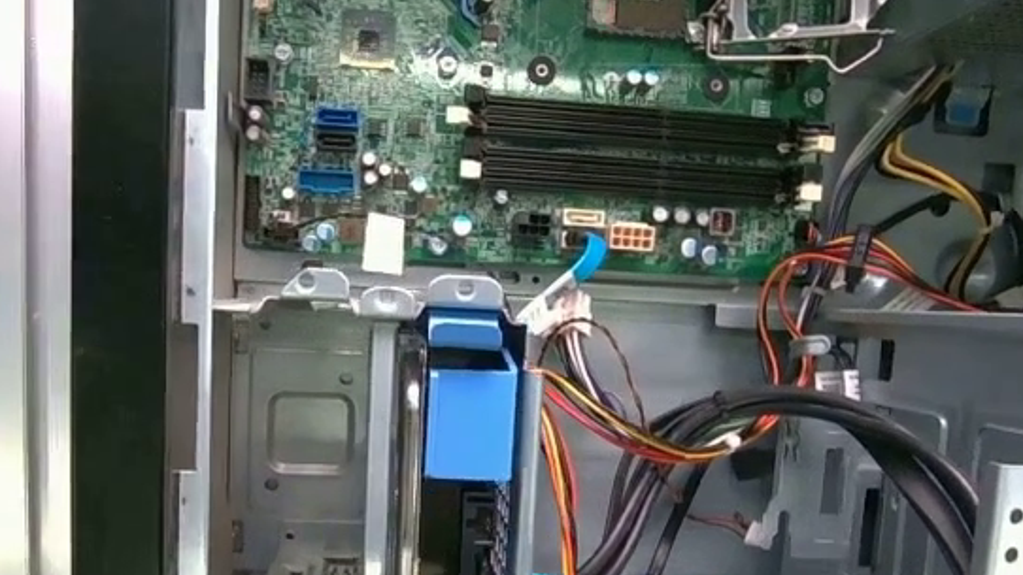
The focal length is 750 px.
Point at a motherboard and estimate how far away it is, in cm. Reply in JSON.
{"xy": [495, 80], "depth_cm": 31.1}
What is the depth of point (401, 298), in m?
0.172
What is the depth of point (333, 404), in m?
0.331
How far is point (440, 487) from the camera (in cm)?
18.3
